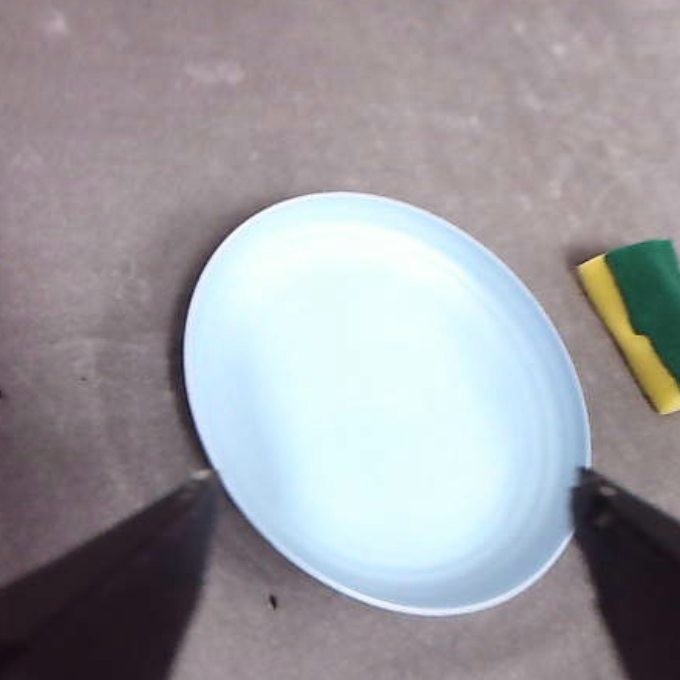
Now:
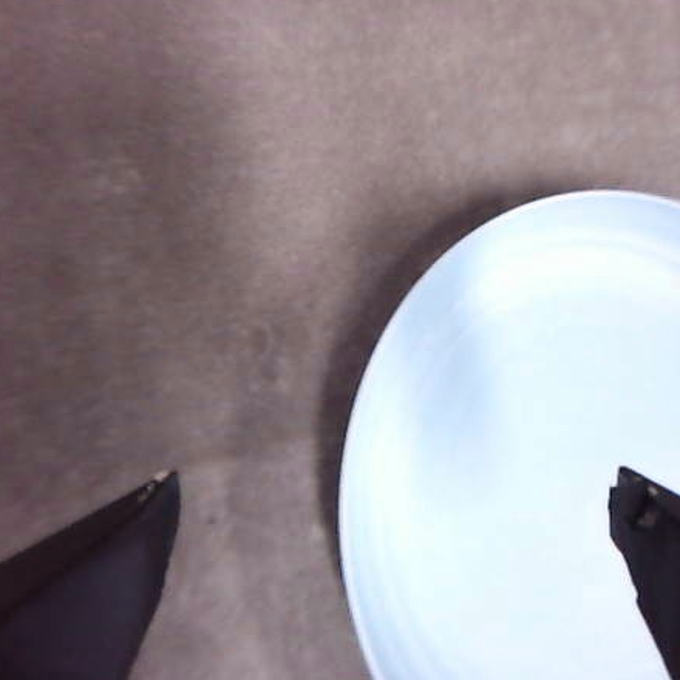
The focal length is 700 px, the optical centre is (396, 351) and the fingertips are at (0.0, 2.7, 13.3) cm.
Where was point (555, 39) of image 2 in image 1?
[339, 127]
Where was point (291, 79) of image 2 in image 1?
[154, 122]
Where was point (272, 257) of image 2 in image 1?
[138, 220]
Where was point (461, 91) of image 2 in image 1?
[274, 145]
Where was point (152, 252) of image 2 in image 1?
[49, 205]
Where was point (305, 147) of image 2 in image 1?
[162, 162]
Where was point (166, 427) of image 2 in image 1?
[52, 311]
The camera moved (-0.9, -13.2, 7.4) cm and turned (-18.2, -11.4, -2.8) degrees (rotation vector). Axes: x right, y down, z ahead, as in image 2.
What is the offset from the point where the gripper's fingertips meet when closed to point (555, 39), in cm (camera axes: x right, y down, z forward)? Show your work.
Same point in image 1: (339, 127)
Lens distortion: small
Corrected for the turn = (339, 127) rotated by (18.2, 11.4, 2.8) degrees = (502, -159)
Disparity in y = -159 - 39 = -198 px
Pixels from centre = -159 - 351 = -510 px
Depth = (focal length * move down - pixels from centre * move ahead) / disparity = (700 * (-13.2) - (-510) * 7.4) / (-198) = (-9240 - (-3774)) / (-198) = -5466 / (-198) = 27.6 cm
Right of the camera = (x - centre x) * depth / focal length = (555 - 396) * 27.6 / 700 = 6.3 cm
Down from the camera = (y - centre y) * depth / focal length = (39 - 351) * 27.6 / 700 = -12.3 cm
Offset = (right, down, depth) - fingertips = (6.3, -12.3, 27.6) - (0.0, 2.7, 13.3) = (6.3, -15.0, 14.3) cm
Would the fingertips close on that exact spot? no
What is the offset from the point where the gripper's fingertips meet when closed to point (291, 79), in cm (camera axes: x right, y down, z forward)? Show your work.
Same point in image 1: (154, 122)
Lens distortion: small
Corrected for the turn = (154, 122) rotated by (18.2, 11.4, 2.8) degrees = (293, -154)
Disparity in y = -154 - 79 = -233 px
Pixels from centre = -154 - 351 = -505 px
Depth = (focal length * move down - pixels from centre * move ahead) / disparity = (700 * (-13.2) - (-505) * 7.4) / (-233) = (-9240 - (-3737)) / (-233) = -5503 / (-233) = 23.6 cm
Right of the camera = (x - centre x) * depth / focal length = (291 - 396) * 23.6 / 700 = -3.5 cm
Down from the camera = (y - centre y) * depth / focal length = (79 - 351) * 23.6 / 700 = -9.2 cm
Offset = (right, down, depth) - fingertips = (-3.5, -9.2, 23.6) - (0.0, 2.7, 13.3) = (-3.5, -11.9, 10.3) cm
Would the fingertips close on that exact spot? no
